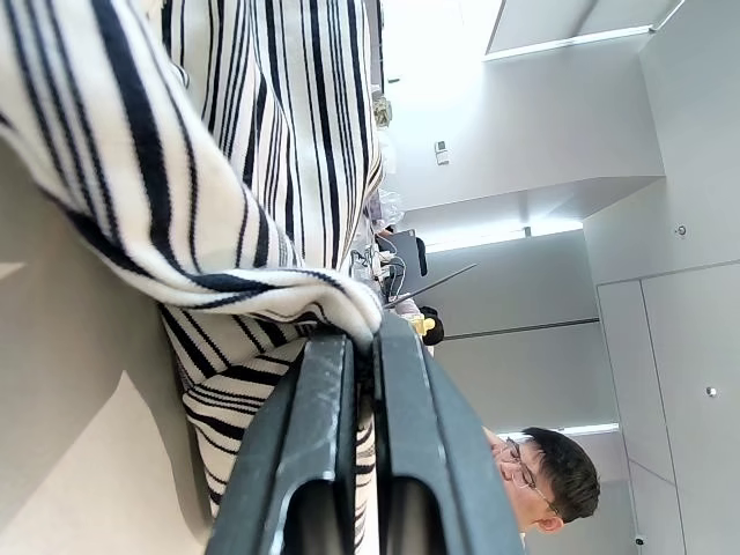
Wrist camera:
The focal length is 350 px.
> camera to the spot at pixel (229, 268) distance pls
7.8 centimetres
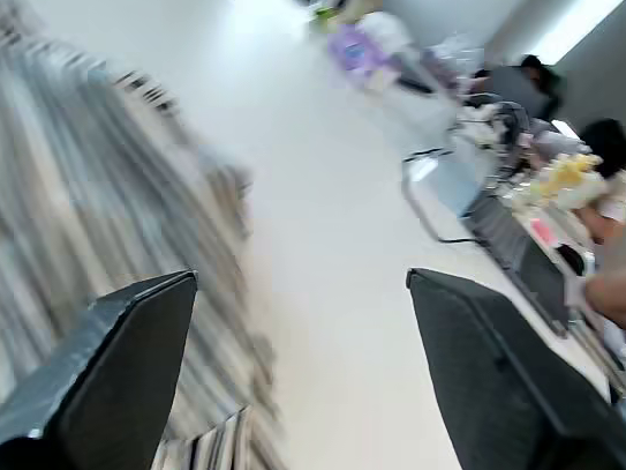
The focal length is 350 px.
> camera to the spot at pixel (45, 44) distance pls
28.5 centimetres
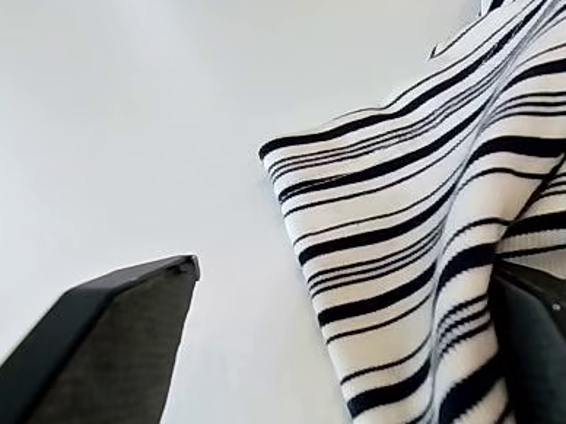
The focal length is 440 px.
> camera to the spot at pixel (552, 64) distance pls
9.8 centimetres
